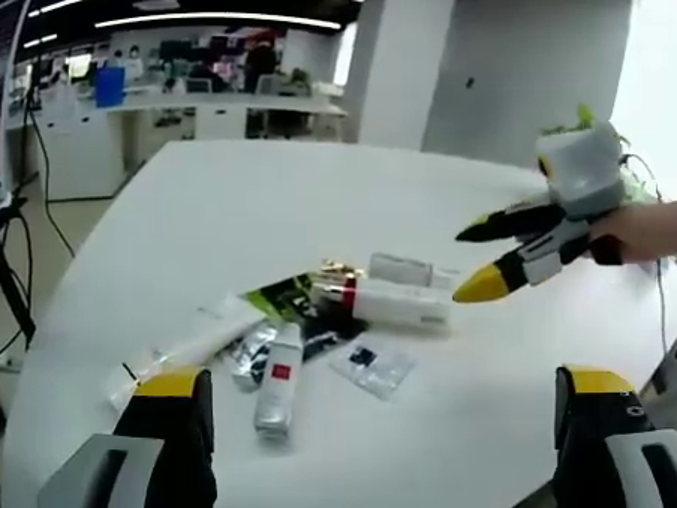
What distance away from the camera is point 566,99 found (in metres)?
1.832

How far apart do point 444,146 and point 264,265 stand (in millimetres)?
3402

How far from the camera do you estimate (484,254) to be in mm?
533

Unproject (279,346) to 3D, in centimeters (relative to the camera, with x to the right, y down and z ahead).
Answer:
(-5.3, 8.1, 26.7)

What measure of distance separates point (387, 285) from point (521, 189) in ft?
3.170

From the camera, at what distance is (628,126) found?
139.0 cm

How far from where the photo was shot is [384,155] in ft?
3.657

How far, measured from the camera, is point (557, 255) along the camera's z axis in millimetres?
221

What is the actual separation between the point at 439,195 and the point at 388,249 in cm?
36.4

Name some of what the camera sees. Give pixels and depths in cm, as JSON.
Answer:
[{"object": "large table", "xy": [315, 191], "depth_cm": 69.1}]

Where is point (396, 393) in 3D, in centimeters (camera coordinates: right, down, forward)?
(5.0, 12.9, 27.1)

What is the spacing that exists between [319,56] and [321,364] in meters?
5.999

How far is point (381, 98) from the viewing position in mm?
2589

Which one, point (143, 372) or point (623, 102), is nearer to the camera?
point (143, 372)

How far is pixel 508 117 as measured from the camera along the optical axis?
7.965ft

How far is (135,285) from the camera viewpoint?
341 millimetres

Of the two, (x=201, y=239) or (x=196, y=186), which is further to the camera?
(x=196, y=186)

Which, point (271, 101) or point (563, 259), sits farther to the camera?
point (271, 101)
